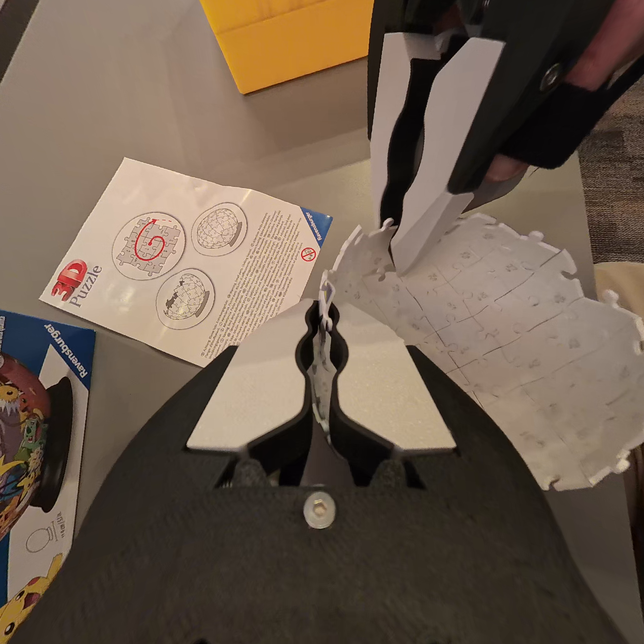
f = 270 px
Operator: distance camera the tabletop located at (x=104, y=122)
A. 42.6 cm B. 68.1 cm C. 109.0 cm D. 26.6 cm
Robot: D
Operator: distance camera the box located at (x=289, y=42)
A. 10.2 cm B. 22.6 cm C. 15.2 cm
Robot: B
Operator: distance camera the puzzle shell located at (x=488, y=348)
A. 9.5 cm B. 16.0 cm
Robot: B
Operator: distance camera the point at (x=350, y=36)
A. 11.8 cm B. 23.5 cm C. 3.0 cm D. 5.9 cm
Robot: B
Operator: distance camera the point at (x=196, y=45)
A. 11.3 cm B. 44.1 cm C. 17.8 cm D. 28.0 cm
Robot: D
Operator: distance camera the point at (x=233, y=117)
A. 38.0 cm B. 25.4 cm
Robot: B
